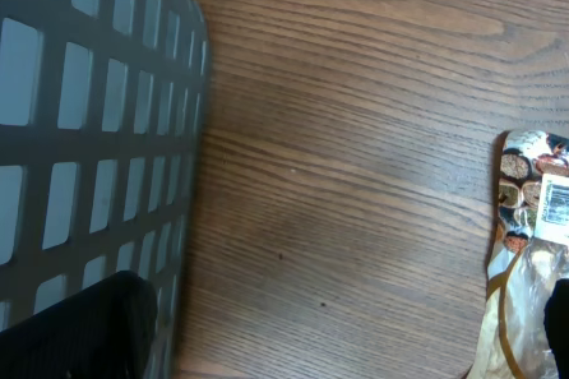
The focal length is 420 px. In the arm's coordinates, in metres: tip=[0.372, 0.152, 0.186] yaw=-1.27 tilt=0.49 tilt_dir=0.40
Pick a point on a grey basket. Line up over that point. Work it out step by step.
Grey basket: pixel (107, 188)
Where the gripper would land: (359, 207)
Gap right in the picture ≈ -0.096 m
Gap up in the picture ≈ 0.020 m
Picture right, in the arm's axes = (cos(yaw), sin(yaw)) = (cos(-1.27), sin(-1.27)) = (0.296, -0.955)
Picture up, in the arm's axes = (-sin(yaw), cos(yaw)) = (0.955, 0.296)
Move = gap right × picture right + gap up × picture up = -0.096 × (0.296, -0.955) + 0.020 × (0.955, 0.296) = (-0.009, 0.098) m
Target = tip + move = (0.372, 0.152) + (-0.009, 0.098) = (0.363, 0.250) m
Length of the move = √((-0.009)² + 0.098²) = 0.098 m
Lined up already (within 0.02 m)? 0.098 ≥ 0.02, so no
